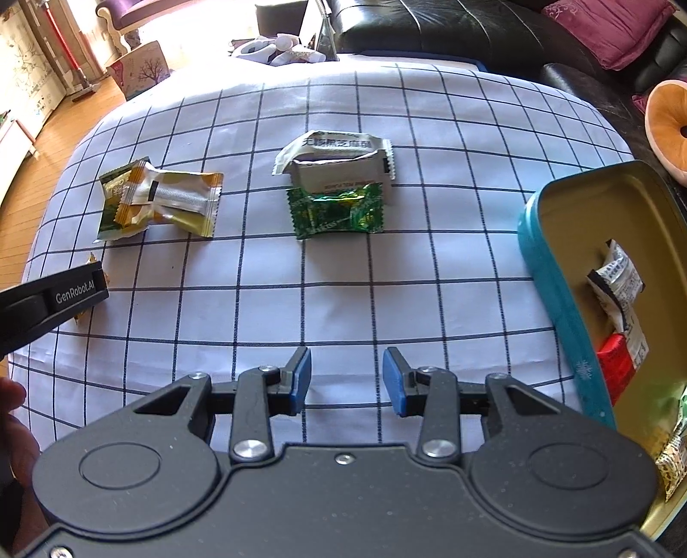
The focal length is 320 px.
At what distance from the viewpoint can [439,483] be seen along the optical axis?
46 millimetres

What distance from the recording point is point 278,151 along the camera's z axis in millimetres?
221

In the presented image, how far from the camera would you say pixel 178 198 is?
195 mm

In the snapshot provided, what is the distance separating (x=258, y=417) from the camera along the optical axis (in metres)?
0.067

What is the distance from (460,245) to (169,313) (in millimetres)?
193

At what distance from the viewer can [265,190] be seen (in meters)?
0.212

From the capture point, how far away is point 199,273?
0.635 ft

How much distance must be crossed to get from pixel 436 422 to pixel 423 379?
3.1 cm

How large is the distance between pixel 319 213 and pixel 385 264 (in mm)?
50

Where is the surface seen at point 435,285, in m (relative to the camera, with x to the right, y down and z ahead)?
(0.054, 0.003, 0.189)

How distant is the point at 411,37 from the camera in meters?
0.776

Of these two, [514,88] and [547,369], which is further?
[514,88]

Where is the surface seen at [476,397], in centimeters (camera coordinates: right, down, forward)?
(3.8, 3.4, 8.4)

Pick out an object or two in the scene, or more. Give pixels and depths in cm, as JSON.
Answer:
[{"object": "teal tin", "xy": [554, 274], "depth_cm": 16.3}]

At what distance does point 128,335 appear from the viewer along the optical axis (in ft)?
0.585

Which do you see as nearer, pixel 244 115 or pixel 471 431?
pixel 471 431

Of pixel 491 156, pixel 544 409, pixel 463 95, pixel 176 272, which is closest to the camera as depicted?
pixel 544 409

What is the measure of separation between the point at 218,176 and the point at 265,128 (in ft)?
0.179
